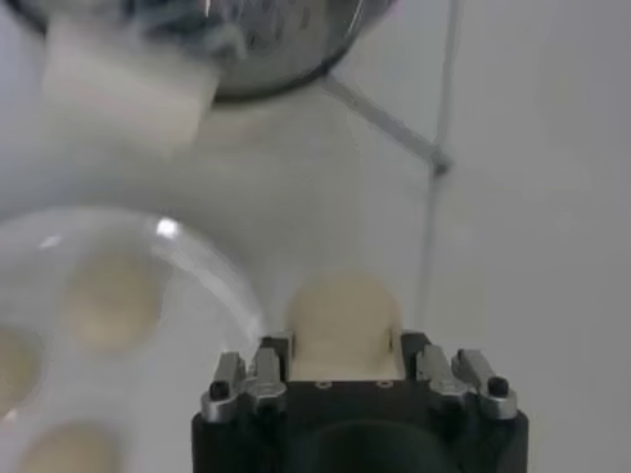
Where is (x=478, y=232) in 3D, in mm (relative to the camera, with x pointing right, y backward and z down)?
(204, -525, -6)

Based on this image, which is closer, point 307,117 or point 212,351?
point 212,351

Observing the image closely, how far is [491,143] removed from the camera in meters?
0.549

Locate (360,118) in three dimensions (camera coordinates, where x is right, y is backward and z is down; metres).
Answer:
(0.052, -0.486, -0.134)

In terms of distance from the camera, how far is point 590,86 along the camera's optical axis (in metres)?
0.619

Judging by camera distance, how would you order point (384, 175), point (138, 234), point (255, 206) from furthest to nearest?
point (384, 175) > point (255, 206) > point (138, 234)

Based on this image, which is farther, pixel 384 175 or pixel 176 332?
pixel 384 175

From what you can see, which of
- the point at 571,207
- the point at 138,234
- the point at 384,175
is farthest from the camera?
the point at 571,207

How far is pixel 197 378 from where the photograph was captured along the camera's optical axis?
397 mm

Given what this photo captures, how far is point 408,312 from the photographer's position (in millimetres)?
492

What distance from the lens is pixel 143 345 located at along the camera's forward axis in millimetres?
384

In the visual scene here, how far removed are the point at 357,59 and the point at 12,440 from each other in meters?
0.495

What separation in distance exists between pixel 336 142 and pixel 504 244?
0.845 feet

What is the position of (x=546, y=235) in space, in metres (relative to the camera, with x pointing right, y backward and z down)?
(0.316, -0.570, -0.001)

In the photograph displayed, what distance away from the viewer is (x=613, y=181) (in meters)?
0.618

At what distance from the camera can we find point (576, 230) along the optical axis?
58.6cm

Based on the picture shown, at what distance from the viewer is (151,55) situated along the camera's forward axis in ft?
0.869

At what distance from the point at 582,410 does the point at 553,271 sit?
0.637ft

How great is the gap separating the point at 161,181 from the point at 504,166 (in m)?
0.423

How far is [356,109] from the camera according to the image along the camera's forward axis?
19.09 inches

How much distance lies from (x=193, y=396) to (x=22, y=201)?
0.227 m

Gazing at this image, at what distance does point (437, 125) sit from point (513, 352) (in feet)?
1.000

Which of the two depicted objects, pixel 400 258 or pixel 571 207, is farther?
pixel 571 207
